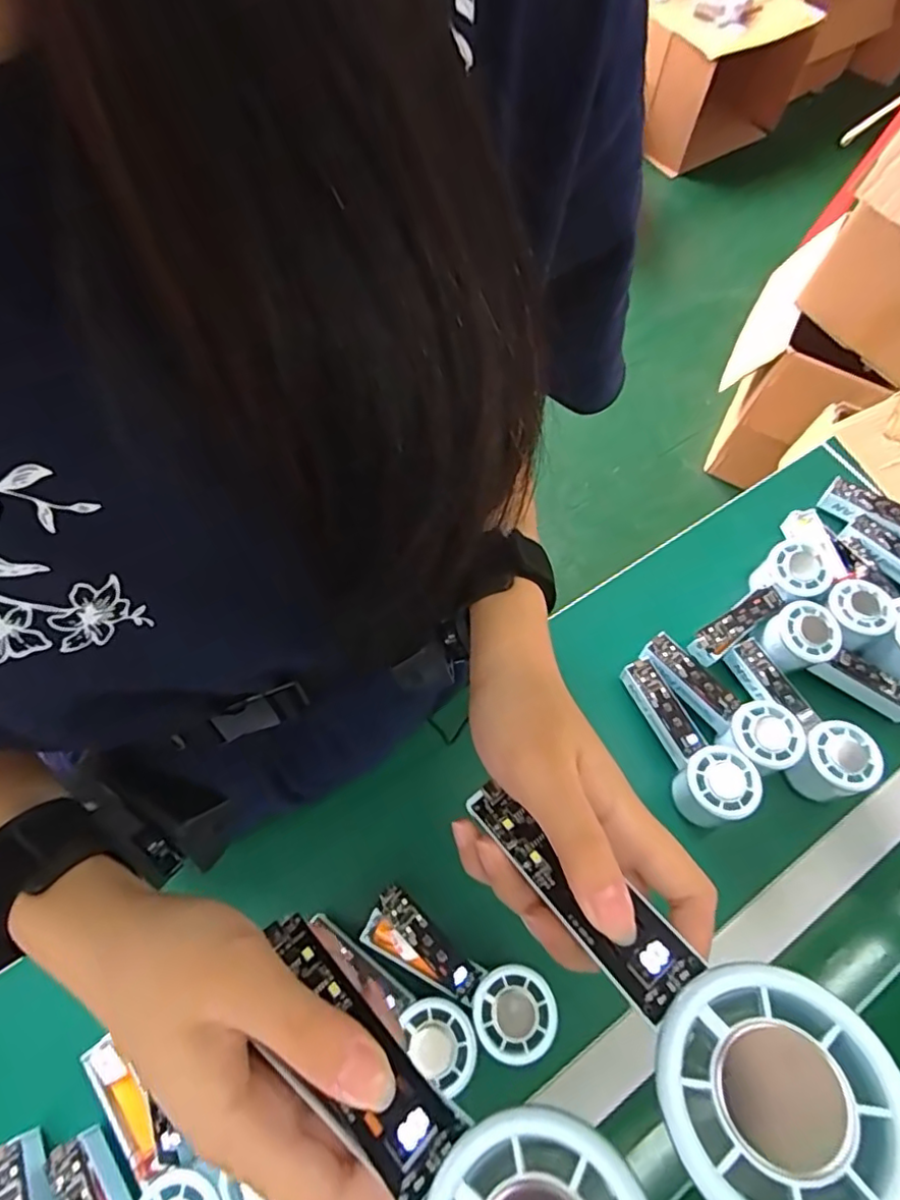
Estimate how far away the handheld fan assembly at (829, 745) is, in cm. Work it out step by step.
Edges: (724, 657), (877, 785)
Real size ≈ 17.7 cm
Apparent size = √((877 − 724)² + (785 − 657)²) = 199 px
Focal length ≈ 610 px
Distance from the camera = focal length × real size / apparent size = 610 × 17.7 / 199 = 54.3 cm
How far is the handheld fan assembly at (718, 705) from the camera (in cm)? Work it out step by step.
Edges: (644, 647), (800, 759)
Real size ≈ 17.0 cm
Apparent size = √((800 − 644)² + (759 − 647)²) = 192 px
Distance from the camera = focal length × real size / apparent size = 610 × 17.0 / 192 = 54.0 cm
